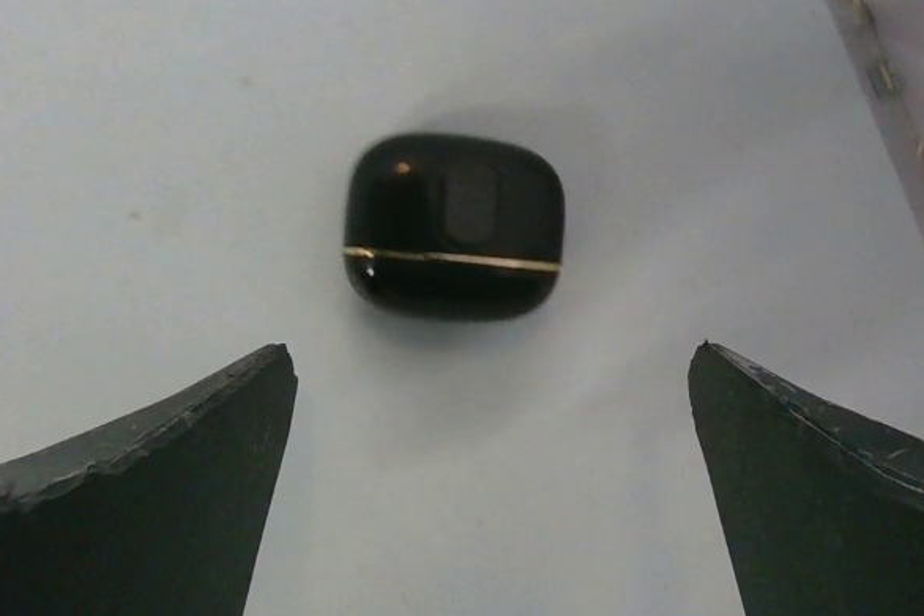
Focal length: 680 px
Input: how far ahead of the gripper tips is the glossy black charging case at (456,202) along its axis
A rough figure will do. Reply in plain English.
Output: The forward offset of the glossy black charging case at (456,202) from the gripper's fingertips along the gripper's pointing direction is 3 centimetres.
